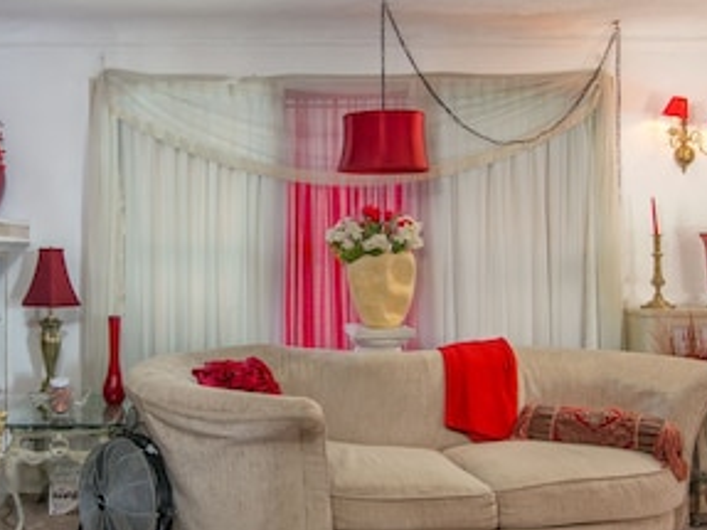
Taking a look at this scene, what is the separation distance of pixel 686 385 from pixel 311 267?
1.72 m

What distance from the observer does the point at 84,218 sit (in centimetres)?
409

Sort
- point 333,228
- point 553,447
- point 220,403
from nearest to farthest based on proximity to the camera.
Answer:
point 220,403 → point 553,447 → point 333,228

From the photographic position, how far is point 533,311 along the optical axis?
4395 millimetres

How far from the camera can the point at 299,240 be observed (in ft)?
13.9

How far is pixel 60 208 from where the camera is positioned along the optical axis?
411 cm

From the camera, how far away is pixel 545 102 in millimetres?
4469

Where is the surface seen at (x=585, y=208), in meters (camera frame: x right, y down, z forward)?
(1.11, -0.26, 4.47)

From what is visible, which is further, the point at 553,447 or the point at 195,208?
the point at 195,208

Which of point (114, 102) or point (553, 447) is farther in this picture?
point (114, 102)

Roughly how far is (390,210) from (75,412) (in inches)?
70.8

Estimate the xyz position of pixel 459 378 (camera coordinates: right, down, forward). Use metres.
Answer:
(0.45, 0.50, 3.77)

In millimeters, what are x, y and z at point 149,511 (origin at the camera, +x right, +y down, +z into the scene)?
(-751, 906, 3005)

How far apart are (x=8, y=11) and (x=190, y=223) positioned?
129 centimetres

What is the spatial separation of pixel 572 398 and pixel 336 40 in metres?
2.03

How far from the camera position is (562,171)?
4.47 metres

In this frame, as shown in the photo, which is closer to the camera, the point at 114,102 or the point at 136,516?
the point at 136,516

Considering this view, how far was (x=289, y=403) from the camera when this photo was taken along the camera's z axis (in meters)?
2.76

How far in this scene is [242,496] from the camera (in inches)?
111

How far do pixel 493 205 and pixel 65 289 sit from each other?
212 cm

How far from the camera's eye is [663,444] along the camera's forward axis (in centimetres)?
333

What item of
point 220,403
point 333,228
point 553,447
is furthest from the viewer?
point 333,228

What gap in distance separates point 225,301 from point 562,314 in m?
1.67
